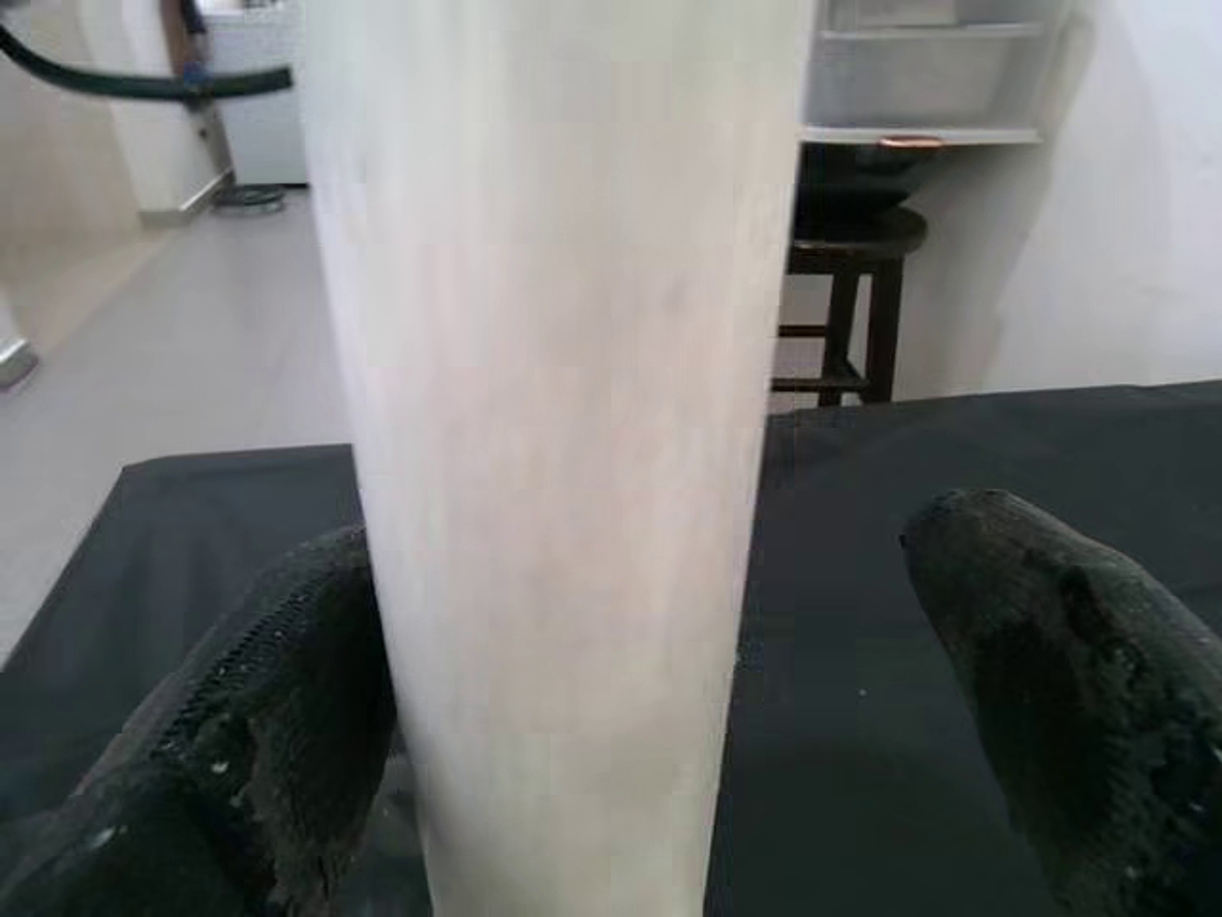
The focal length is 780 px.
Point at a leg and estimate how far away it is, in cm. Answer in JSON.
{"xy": [575, 480], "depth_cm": 5.5}
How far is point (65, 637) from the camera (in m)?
0.302
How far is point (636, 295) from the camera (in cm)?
5.0
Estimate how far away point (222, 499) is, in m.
0.378
